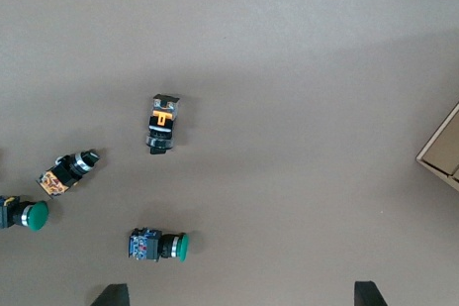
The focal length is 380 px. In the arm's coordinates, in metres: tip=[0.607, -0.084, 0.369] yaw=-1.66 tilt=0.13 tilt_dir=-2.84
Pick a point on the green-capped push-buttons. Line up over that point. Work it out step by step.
Green-capped push-buttons: at (157, 247)
Where the gripper would land: (242, 128)
Error right in the picture ≈ -0.123 m
Error up in the picture ≈ -0.160 m
Picture right, in the arm's axes = (cos(yaw), sin(yaw)) = (cos(-1.66), sin(-1.66)) = (-0.089, -0.996)
Picture up, in the arm's axes = (-sin(yaw), cos(yaw)) = (0.996, -0.089)
Move = error right * picture right + error up * picture up = -0.123 * (-0.089, -0.996) + (-0.160) * (0.996, -0.089) = (-0.148, 0.137) m
Target = tip + move = (0.607, -0.084) + (-0.148, 0.137) = (0.459, 0.053) m
Length of the move = sqrt((-0.148)^2 + 0.137^2) = 0.202 m
Already lined up (within 0.02 m)? 0.202 >= 0.02, so no
